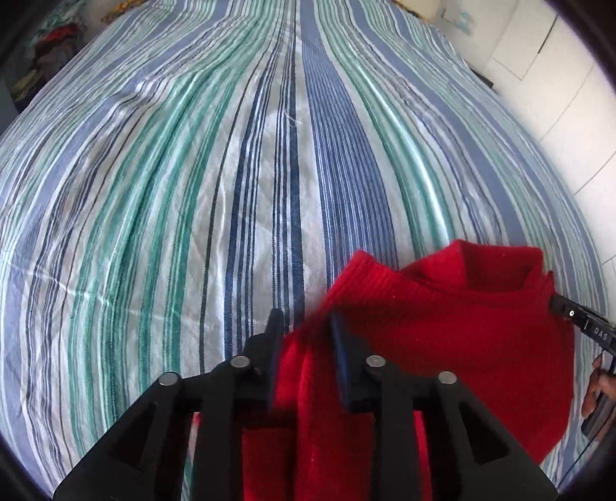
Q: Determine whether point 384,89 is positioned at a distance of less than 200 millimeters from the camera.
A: no
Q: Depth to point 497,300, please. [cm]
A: 13.6 centimeters
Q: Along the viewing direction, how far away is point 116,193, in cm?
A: 14.5 centimeters
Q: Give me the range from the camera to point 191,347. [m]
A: 0.114 meters
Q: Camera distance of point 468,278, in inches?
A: 5.2 inches
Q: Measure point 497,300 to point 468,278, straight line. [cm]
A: 4.3 centimeters
